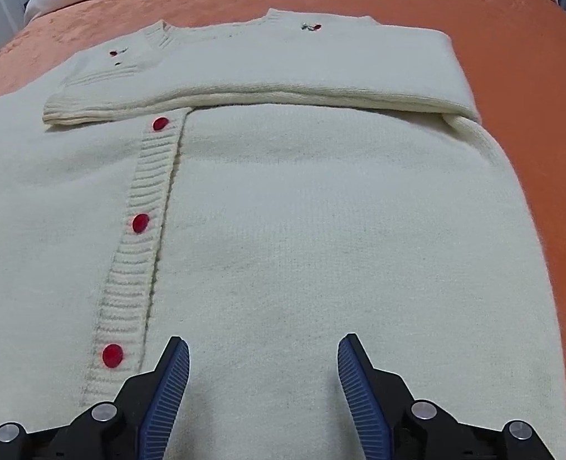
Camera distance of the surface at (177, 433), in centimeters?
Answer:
12.9 centimeters.
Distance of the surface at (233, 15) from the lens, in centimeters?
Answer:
41.5 centimeters.
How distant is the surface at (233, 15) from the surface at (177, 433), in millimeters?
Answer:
487 millimeters.
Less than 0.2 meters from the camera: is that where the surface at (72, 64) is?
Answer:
No.
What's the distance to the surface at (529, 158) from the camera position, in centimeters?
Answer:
23.7 centimeters.
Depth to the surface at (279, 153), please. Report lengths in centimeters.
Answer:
22.2 centimeters.
